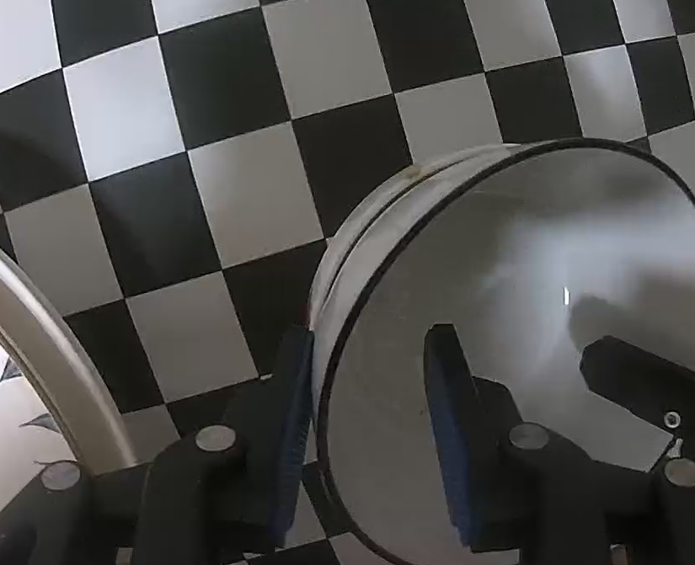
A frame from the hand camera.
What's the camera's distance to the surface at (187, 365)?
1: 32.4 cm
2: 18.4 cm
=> 2
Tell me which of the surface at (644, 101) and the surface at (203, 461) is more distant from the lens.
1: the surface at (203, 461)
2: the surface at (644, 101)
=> 2
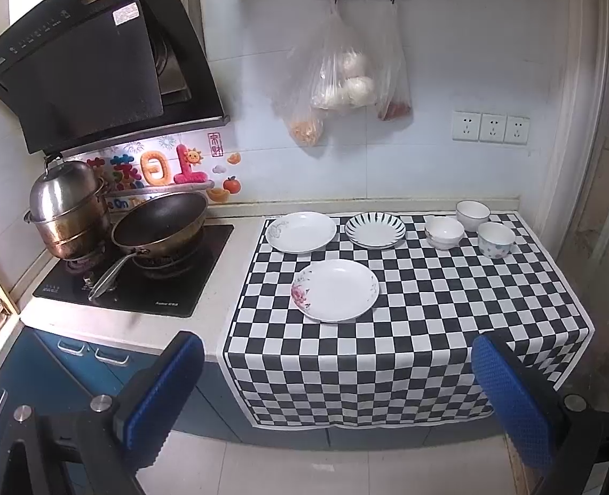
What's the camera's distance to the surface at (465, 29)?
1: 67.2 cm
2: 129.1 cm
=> 1
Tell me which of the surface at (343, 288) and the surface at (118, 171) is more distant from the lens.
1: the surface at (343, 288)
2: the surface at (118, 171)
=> 2
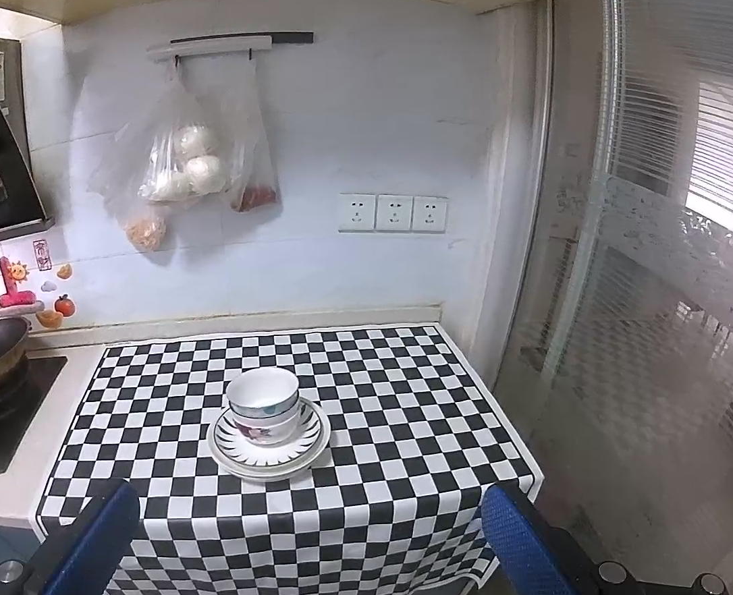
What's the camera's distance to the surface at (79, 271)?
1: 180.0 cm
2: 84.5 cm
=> 2
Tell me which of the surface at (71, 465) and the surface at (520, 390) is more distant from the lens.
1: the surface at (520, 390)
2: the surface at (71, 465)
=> 1
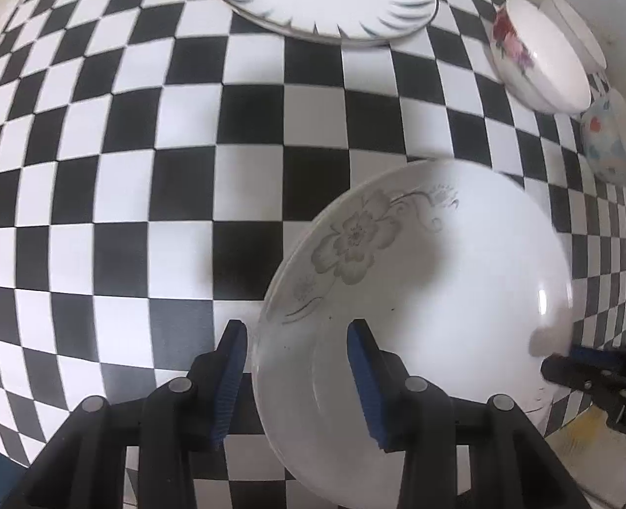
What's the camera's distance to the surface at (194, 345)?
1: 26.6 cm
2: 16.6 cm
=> 2
